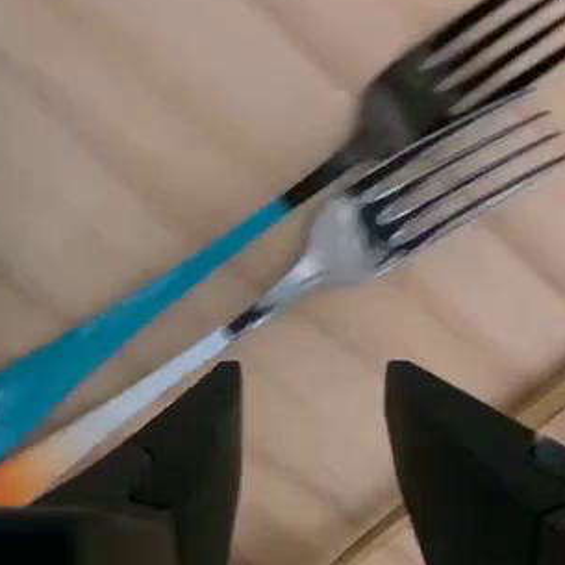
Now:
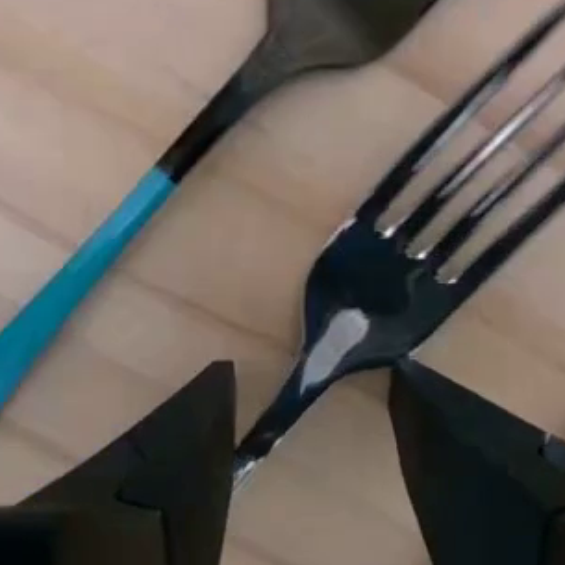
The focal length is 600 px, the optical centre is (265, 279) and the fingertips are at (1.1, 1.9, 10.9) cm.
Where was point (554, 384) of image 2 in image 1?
[482, 374]
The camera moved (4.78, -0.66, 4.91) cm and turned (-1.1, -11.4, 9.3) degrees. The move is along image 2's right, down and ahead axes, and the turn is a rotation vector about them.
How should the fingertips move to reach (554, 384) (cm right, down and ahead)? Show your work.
Match in image 1: (482, 374)
Lens distortion: small
Corrected for the turn = (482, 374) rotated by (1.1, 11.4, -9.3) degrees = (642, 321)
Shift in x = 642 - 554 = 88 px
Pixels from centre = 642 - 265 = 377 px
Depth = (focal length * move right - pixels from centre * move ahead) / shift = (600 * 4.78 - 377 * 4.91) / 88 = (2868 - 1851.07) / 88 = 1016.93 / 88 = 11.6 cm
Right of the camera = (x - centre x) * depth / focal length = (554 - 265) * 11.6 / 600 = 5.6 cm
Down from the camera = (y - centre y) * depth / focal length = (384 - 279) * 11.6 / 600 = 2.0 cm
From the fingertips = (right, down, depth) - fingertips = (5.6, 2.0, 11.6) - (1.1, 1.9, 10.9) = (4.5, 0.1, 0.7) cm
Between the fingers? maybe
